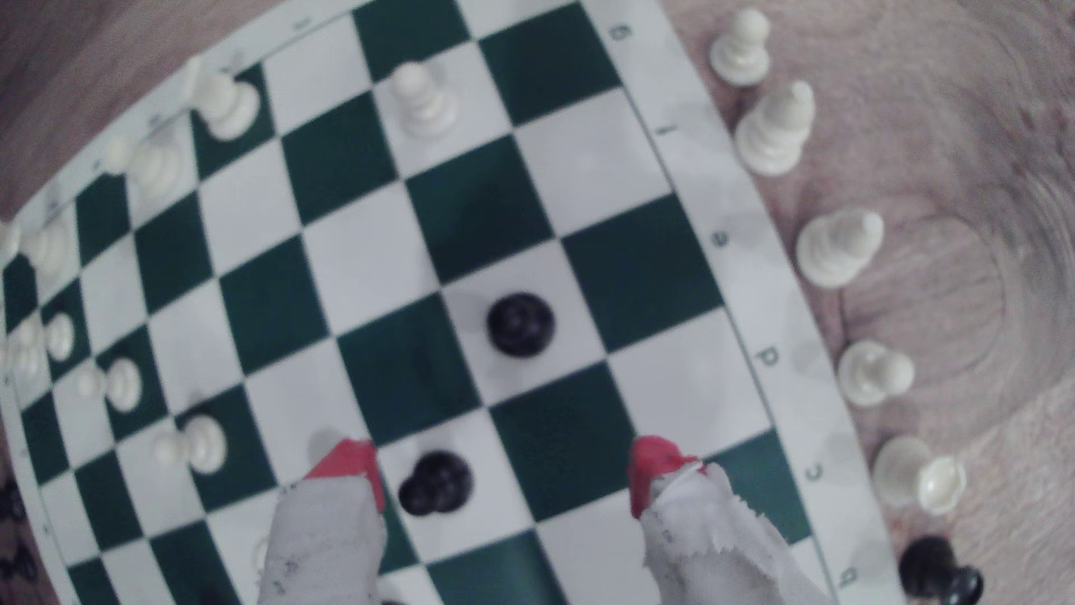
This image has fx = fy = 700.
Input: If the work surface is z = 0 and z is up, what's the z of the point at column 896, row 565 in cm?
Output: around 0 centimetres
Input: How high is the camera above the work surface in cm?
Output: around 20 centimetres
